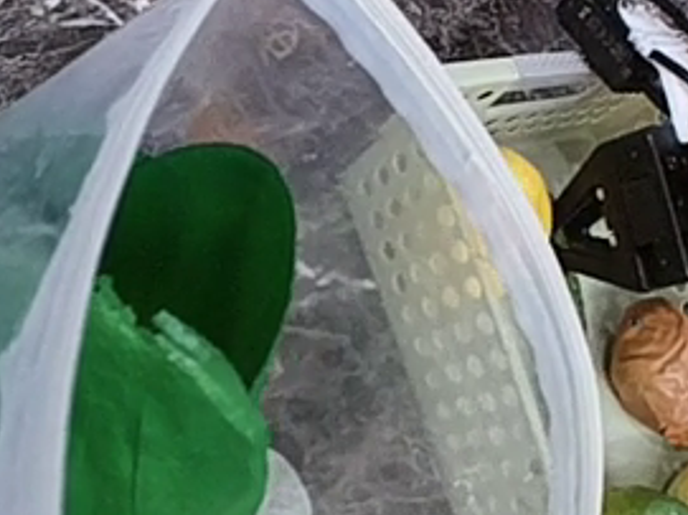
Query: Which of these two is further from the camera: point 468,84, point 417,13?
Result: point 417,13
Query: What's the distance from my viewpoint to point 587,336? Answer in inches. Digits only.
Result: 17.5
Query: Point 468,84 is how far from point 521,24? Answer in inches. Digits only.
Result: 7.2
Query: What is the Euclidean distance between point 587,336 and point 417,13? Answer in inches. Digits only.
Result: 7.7
Query: ok so point 503,74 and point 521,24, which one is further away from the camera in this shot
Result: point 521,24
Query: Where along the depth axis is point 681,72, counting from the camera? Answer in inches. Digits only.
Result: 14.4
